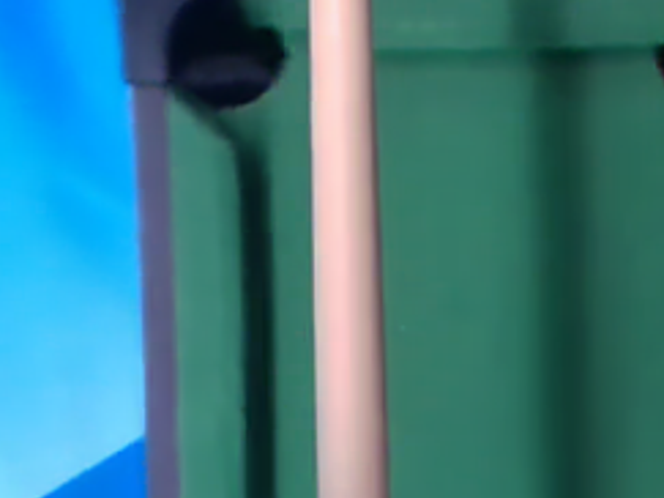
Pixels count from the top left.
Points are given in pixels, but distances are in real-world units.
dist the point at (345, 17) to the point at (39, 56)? 237 mm
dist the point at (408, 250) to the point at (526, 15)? 76 mm
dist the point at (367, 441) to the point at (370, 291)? 21 mm
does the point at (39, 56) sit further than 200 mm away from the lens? Yes
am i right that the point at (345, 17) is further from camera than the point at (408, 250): No
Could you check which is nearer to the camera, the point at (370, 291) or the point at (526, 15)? The point at (370, 291)
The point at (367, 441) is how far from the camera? 169 mm
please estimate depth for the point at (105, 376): 417 mm
